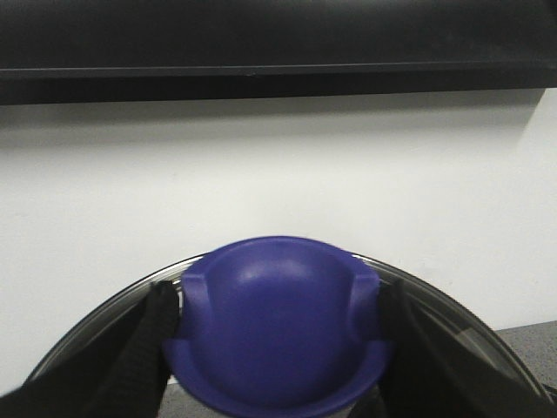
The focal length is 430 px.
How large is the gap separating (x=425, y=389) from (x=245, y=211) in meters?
0.33

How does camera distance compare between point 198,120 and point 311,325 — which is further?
point 198,120

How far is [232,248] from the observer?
0.432 feet

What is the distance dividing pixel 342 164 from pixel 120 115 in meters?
0.20

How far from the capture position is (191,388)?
0.301 feet

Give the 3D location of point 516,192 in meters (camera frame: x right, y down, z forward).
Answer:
(0.257, 0.001, 0.468)

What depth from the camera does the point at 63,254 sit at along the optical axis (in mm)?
382

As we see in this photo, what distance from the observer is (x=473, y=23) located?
0.35 meters

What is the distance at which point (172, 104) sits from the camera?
14.23 inches

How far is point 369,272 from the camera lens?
123 millimetres

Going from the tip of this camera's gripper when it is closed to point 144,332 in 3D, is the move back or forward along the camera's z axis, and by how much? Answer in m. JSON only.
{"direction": "back", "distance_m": 0.030}

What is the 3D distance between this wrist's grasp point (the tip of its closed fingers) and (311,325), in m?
0.01

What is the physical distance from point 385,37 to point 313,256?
0.834ft

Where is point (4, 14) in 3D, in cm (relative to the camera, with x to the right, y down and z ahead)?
(-17.6, -11.4, 27.8)

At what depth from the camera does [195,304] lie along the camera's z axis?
116mm

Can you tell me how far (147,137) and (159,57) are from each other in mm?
92

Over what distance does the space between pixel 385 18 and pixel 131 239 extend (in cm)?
28.6

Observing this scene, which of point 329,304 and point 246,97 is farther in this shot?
point 246,97

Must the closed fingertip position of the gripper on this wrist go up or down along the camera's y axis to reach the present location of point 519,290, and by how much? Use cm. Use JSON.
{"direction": "down", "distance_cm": 8.5}

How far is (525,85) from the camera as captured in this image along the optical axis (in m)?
0.36

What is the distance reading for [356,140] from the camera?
40.8 centimetres

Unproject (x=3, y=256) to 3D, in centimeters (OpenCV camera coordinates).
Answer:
(-23.6, 5.5, 37.1)

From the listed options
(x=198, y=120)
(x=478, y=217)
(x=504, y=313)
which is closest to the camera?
(x=198, y=120)

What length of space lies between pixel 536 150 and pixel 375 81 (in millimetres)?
240

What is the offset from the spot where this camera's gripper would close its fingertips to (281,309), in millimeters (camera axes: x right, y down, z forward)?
(1, 1, 9)

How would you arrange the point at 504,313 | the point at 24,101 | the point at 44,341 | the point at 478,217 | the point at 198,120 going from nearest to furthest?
1. the point at 24,101
2. the point at 198,120
3. the point at 44,341
4. the point at 478,217
5. the point at 504,313
